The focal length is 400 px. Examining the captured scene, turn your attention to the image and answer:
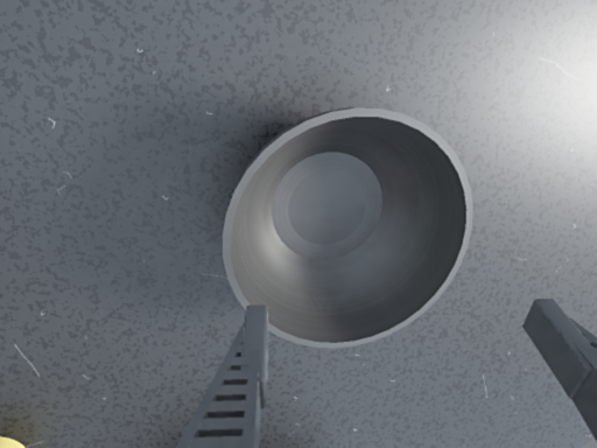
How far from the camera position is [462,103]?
20.4cm

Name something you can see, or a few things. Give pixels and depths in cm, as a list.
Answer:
- bowl (348, 226): 21.3 cm

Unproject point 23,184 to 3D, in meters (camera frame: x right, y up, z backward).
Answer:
(-0.122, 0.017, -0.178)

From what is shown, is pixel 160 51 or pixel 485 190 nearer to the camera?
pixel 160 51

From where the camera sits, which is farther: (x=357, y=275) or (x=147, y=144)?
(x=357, y=275)

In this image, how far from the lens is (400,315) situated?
193 mm

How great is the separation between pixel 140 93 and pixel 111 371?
151 mm

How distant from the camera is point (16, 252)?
0.19 metres

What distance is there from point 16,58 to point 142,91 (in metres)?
0.05

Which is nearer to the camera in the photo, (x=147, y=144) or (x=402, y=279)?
(x=147, y=144)

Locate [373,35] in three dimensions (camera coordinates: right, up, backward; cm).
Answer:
(3.4, 8.6, -18.3)

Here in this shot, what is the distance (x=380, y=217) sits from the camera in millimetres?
213

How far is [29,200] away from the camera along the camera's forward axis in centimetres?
18.1

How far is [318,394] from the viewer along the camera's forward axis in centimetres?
25.9

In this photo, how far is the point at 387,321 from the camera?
0.19 meters

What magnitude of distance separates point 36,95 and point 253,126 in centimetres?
9.0

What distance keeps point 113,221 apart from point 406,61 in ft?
0.52

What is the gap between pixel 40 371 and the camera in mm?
214
